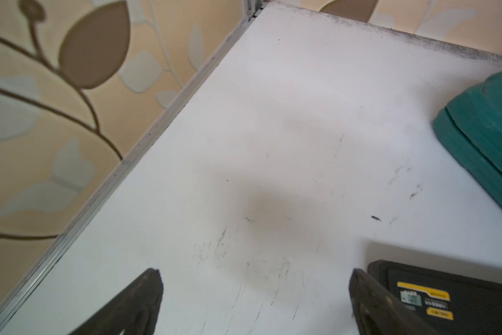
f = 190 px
need to line the fingers up with the yellow label at (436, 294), which way, left or right? Answer in a sentence.
Answer:
Relative to my fingers, the yellow label at (436, 294) is on my right.
In the end effector frame, what up/down move lines me up with the yellow label at (436, 294)? Answer in a sentence.
Answer:
The up/down offset of the yellow label at (436, 294) from the tool axis, in the end effector's frame, is 6.3 centimetres down.
Quick check: fingertips to the yellow label at (436, 294), along the approach axis, how far? Answer in a sentence.
Answer:
For the fingertips to be even with the yellow label at (436, 294), the arm must advance 3.2 centimetres.
